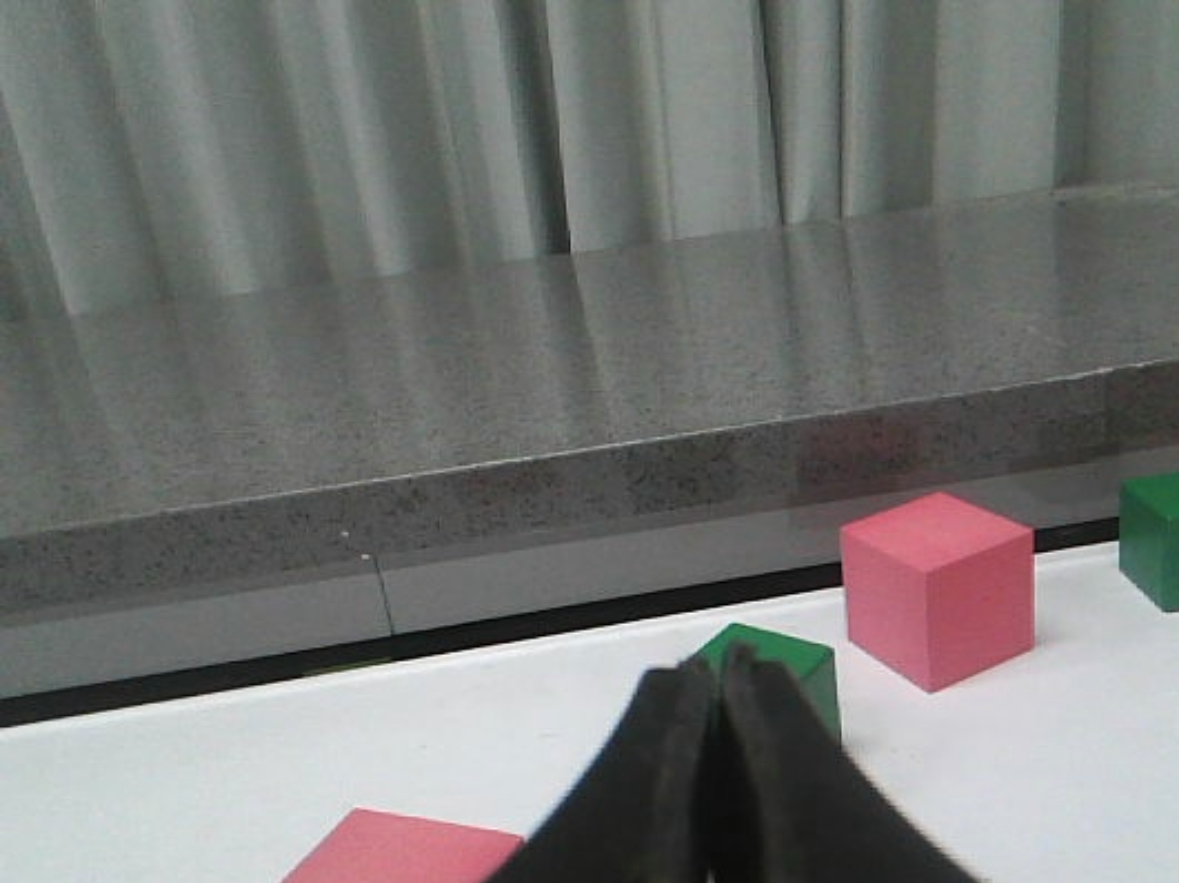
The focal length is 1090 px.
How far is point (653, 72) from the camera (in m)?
1.07
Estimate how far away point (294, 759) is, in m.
0.48
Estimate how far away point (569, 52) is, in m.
1.05
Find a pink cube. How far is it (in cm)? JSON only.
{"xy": [940, 571], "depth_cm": 45.1}
